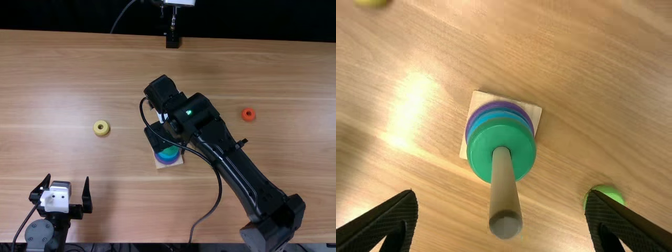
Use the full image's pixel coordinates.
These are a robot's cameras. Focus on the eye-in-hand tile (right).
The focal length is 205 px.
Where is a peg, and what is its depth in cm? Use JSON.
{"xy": [505, 191], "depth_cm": 9.7}
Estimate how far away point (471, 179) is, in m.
0.28
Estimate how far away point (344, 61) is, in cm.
24.2
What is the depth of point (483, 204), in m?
0.28
